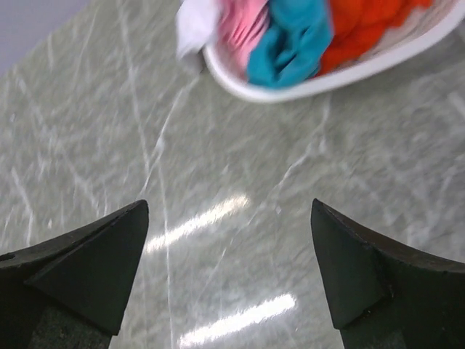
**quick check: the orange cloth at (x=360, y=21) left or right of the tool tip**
right

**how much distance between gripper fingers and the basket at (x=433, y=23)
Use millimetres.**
242 millimeters

